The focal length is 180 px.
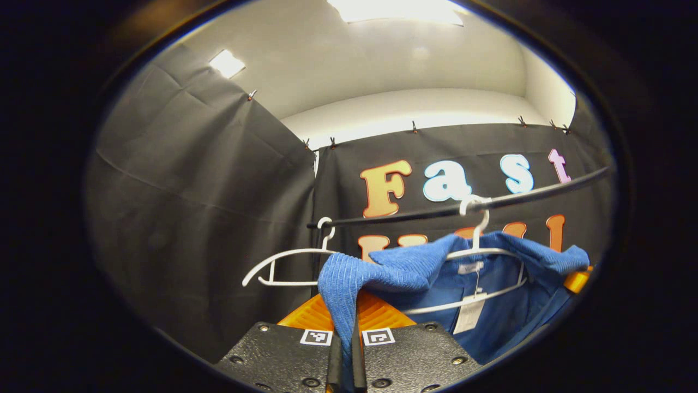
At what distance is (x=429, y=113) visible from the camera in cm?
148.2

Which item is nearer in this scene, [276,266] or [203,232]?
[203,232]

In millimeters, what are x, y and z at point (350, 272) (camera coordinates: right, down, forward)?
(1, 60, 116)

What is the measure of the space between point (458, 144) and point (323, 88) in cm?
179.1

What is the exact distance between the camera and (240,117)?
58.4 cm

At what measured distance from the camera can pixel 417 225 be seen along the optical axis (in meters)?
0.730

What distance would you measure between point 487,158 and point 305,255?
1.118 metres

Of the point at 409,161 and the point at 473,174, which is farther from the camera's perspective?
the point at 409,161

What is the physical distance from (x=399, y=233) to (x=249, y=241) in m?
0.645

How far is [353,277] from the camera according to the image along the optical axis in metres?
0.111

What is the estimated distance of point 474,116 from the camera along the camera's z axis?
1149mm

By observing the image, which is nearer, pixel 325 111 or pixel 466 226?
pixel 466 226

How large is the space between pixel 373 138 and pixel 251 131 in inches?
28.32

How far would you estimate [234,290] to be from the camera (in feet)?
1.502

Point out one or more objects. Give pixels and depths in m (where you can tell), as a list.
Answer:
- black rail (491, 201): 0.198 m
- white hanger (476, 240)
- blue shirt (415, 272)

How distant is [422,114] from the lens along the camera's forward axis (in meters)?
1.520

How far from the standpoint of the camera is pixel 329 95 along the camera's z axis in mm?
1847

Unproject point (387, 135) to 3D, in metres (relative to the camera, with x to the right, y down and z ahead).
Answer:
(0.243, -0.451, 0.994)
